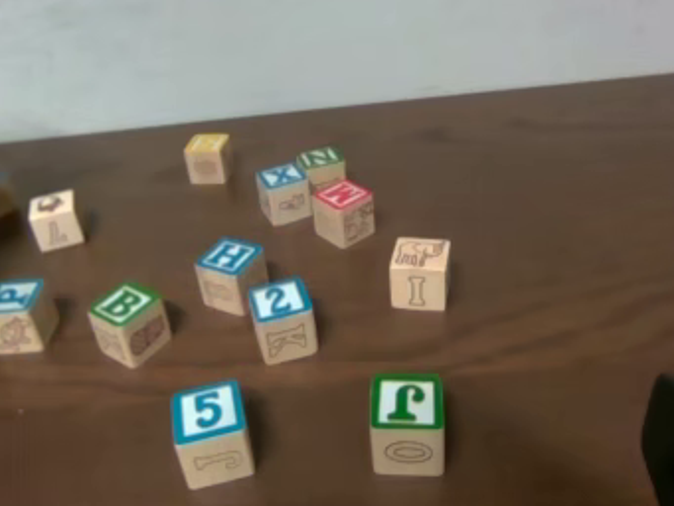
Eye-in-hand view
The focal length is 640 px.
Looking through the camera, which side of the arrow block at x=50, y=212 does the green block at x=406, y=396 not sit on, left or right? Left
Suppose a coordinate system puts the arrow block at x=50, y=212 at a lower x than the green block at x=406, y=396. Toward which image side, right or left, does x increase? Right
